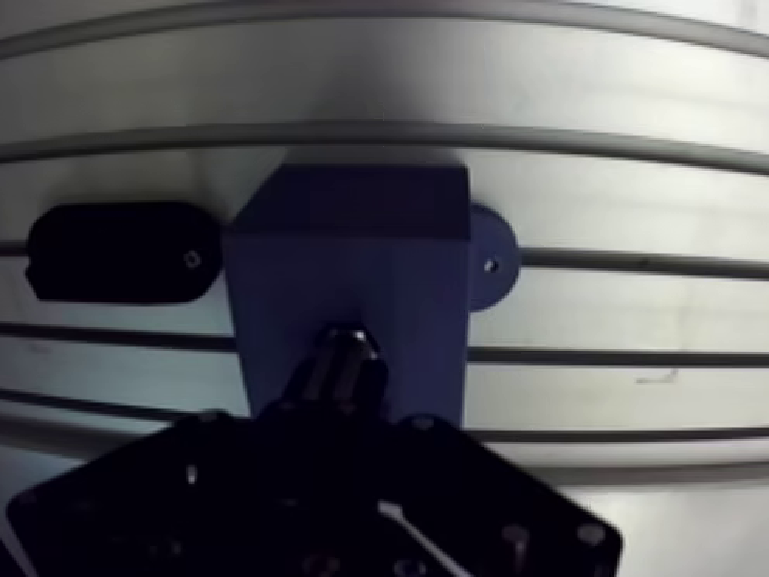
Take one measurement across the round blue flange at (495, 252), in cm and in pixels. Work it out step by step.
Actual size ≈ 3.7 cm
Endpoints: (495, 213), (495, 303)
Size in pixels = 303 − 213 = 90 px
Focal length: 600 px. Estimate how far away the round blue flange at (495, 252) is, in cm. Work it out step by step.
Distance from the camera = focal length × actual size / size in pixels = 600 × 3.7 / 90 = 24.7 cm
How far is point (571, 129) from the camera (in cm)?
21.7
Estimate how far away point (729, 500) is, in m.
0.311
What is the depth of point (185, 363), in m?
0.274
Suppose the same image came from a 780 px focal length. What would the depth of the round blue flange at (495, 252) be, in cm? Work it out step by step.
Distance from the camera = focal length × actual size / size in pixels = 780 × 3.7 / 90 = 32.1 cm
